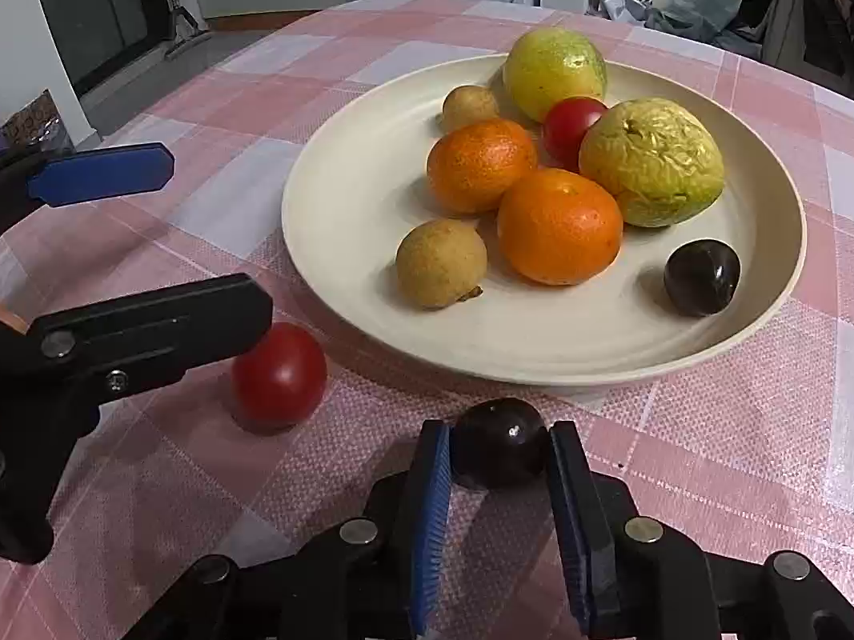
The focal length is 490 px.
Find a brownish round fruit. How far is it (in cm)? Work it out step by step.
Position in the image: (440, 263)
Opposite edges: (397, 275), (486, 251)
Size in the image = sqrt((486 - 397)**2 + (275 - 251)**2) = 92 px
True size ~ 2.6 cm
Distance from the camera = focal length * true size / size in the image = 490 * 2.6 / 92 = 13.8 cm
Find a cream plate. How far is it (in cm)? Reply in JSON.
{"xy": [346, 183], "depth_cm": 17.5}
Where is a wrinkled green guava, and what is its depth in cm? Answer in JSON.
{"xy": [652, 161], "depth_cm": 13.5}
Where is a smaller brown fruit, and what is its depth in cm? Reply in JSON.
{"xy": [471, 107], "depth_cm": 18.4}
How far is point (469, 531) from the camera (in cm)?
10.9
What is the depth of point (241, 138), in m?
0.22
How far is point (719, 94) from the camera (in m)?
0.24
